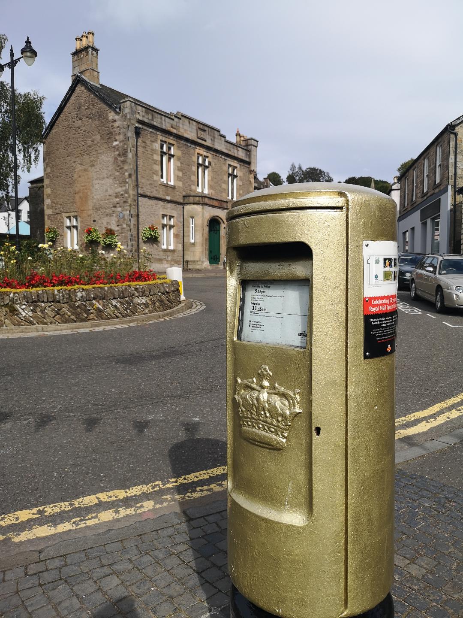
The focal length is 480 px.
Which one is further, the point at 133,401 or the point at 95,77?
the point at 95,77

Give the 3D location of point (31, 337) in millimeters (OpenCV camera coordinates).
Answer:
(-4004, 562, 9688)

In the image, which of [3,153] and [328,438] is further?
[3,153]

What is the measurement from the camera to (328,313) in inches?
67.7

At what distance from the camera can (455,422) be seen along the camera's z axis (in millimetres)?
4961

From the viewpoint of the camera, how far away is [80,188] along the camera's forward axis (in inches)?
1172

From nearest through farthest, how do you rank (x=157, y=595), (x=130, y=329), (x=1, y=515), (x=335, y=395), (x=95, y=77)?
(x=335, y=395) < (x=157, y=595) < (x=1, y=515) < (x=130, y=329) < (x=95, y=77)

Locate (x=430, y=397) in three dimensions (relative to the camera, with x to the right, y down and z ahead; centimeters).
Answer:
(239, 106, 582)

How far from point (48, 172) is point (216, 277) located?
14740 mm

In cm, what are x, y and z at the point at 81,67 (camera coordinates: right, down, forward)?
(-916, -1474, 2958)

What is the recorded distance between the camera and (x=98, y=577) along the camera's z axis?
2529mm

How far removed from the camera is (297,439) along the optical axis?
179 centimetres

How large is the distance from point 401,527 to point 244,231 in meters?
2.21

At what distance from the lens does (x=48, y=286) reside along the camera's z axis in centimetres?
1128

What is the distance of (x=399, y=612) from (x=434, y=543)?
65cm

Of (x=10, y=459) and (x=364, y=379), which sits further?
(x=10, y=459)

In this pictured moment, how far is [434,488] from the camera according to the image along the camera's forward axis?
11.5 ft

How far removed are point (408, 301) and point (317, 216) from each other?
15.5m

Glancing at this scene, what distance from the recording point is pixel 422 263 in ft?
51.6

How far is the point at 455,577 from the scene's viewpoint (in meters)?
2.51

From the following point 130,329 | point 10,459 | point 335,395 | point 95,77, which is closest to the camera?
point 335,395

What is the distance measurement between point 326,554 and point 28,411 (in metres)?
4.32

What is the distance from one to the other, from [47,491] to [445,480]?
2.99 metres
